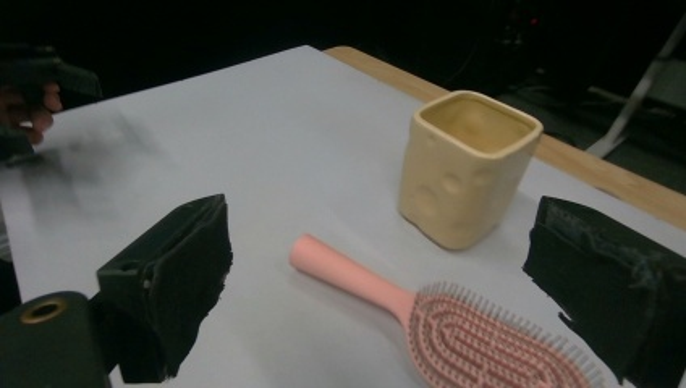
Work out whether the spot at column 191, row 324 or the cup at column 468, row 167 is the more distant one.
the cup at column 468, row 167
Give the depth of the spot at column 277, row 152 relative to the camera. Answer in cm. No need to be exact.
43 cm
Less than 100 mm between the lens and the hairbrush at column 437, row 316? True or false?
false
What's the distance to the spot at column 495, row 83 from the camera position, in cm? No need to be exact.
184 cm
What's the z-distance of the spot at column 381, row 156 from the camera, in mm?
427 mm
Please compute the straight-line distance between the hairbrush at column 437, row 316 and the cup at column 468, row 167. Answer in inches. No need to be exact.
4 in
